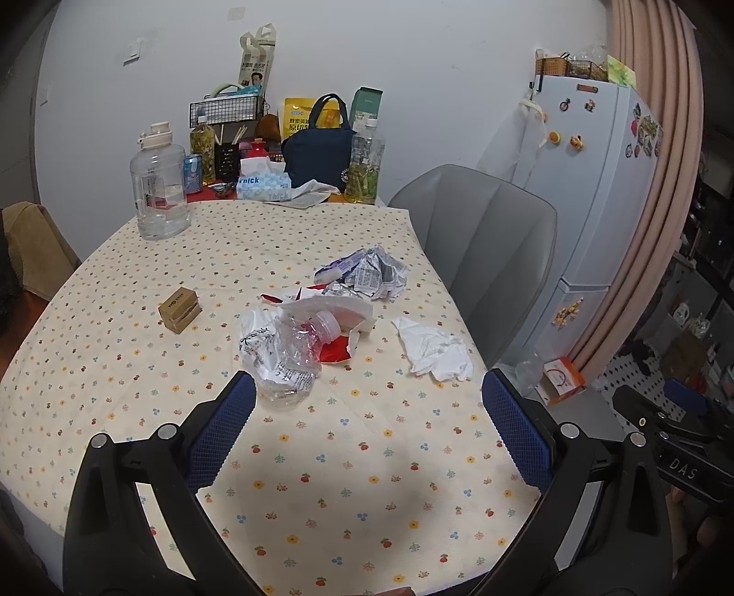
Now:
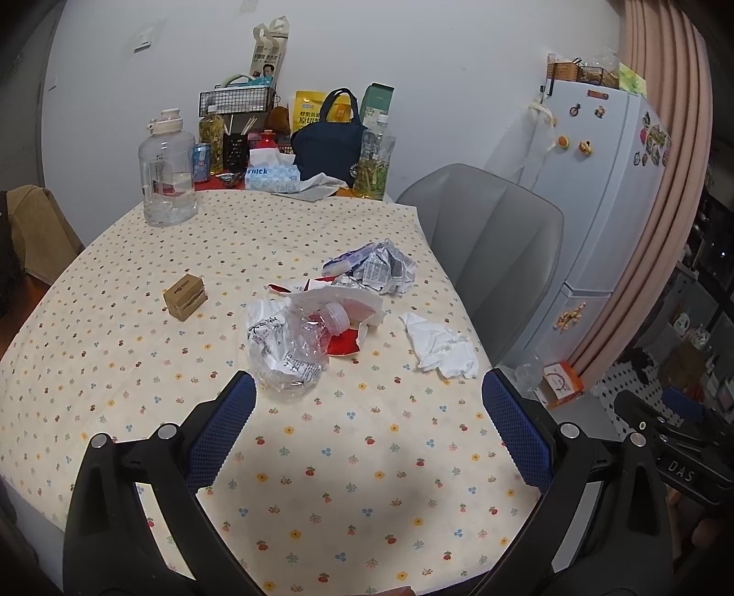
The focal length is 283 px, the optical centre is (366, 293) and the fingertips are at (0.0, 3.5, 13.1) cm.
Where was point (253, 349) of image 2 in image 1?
[245, 360]
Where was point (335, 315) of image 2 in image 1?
[325, 323]
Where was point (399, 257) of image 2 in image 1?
[390, 262]
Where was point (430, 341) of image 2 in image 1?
[423, 345]
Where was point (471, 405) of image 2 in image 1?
[466, 408]
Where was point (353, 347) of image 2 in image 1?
[345, 354]
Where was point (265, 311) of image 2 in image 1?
[258, 322]
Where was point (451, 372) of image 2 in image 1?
[444, 375]
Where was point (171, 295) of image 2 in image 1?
[166, 309]
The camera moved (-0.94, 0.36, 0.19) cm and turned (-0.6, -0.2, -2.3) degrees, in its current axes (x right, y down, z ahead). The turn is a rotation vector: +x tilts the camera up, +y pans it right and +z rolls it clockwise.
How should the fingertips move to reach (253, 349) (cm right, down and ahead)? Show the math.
Same point in image 1: (245, 360)
Lens distortion: small
With the camera's turn undone = (245, 360) rotated by (0.6, 0.2, 2.3) degrees = (244, 352)
Parallax in x = 244 - 253 = -9 px, too small to triangulate
Depth by eye ~ 21.6 cm
Right of the camera ~ -9.4 cm
Down from the camera ~ 4.6 cm
Offset = (right, down, depth) - fingertips = (-9.4, 4.6, 21.6) - (0.0, 3.5, 13.1) = (-9.4, 1.1, 8.5) cm
Would the fingertips close on that exact spot? no
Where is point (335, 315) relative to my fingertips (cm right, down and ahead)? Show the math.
Same point in image 1: (325, 323)
Lens distortion: small
With the camera's turn undone = (325, 323) rotated by (0.6, 0.2, 2.3) degrees = (325, 318)
Parallax in x = 325 - 335 = -10 px
Pixels from centre = 325 - 366 = -41 px
Depth = (focal length * move right - pixels from centre * move ahead) / parallax = (283 * (-0.94) - (-41) * 0.19) / (-10) = (-266.02 - (-7.79)) / (-10) = -258.23 / (-10) = 25.8 cm
Right of the camera = (x - centre x) * depth / focal length = (335 - 366) * 25.8 / 283 = -2.8 cm
Down from the camera = (y - centre y) * depth / focal length = (315 - 293) * 25.8 / 283 = 2.0 cm
Offset = (right, down, depth) - fingertips = (-2.8, 2.0, 25.8) - (0.0, 3.5, 13.1) = (-2.8, -1.5, 12.7) cm
Would the fingertips close on that exact spot? no
